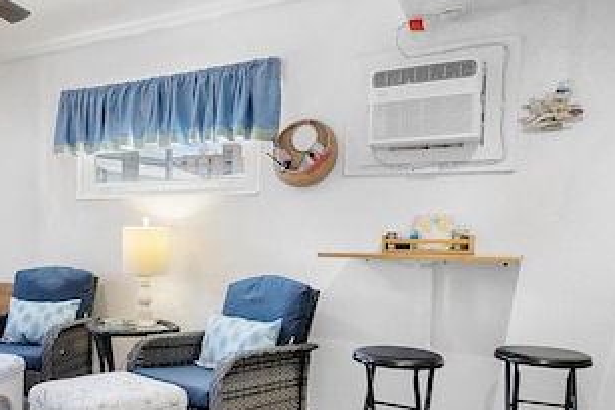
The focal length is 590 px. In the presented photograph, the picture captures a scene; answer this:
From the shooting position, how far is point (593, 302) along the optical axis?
2.85 metres

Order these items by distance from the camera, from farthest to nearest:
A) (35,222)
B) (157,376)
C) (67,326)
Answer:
(35,222)
(67,326)
(157,376)

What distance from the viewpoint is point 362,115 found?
10.6 ft

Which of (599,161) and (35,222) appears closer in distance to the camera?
(599,161)

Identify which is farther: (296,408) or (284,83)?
(284,83)

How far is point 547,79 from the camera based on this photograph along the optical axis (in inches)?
118

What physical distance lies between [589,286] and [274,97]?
1.78 m

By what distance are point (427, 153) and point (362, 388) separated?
4.12 ft

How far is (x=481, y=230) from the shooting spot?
9.88 feet

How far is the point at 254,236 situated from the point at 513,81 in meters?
1.50

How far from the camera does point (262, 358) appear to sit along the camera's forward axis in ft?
8.57

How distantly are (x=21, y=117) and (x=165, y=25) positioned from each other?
141 cm

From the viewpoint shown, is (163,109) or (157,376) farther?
(163,109)

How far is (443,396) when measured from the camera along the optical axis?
3000 millimetres

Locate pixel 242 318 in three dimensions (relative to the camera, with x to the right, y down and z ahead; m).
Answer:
(-0.34, 0.58, 2.96)

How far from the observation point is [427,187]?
10.2ft

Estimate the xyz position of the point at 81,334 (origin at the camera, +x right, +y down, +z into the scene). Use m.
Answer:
(-1.32, 0.75, 3.22)

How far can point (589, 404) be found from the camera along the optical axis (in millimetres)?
2830

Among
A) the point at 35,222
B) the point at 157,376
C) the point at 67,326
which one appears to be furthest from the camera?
the point at 35,222

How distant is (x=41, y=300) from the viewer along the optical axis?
3.40 meters

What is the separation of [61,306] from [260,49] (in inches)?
75.3

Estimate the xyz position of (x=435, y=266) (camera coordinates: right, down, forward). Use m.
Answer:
(0.61, 0.31, 3.06)

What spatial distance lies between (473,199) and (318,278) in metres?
0.86
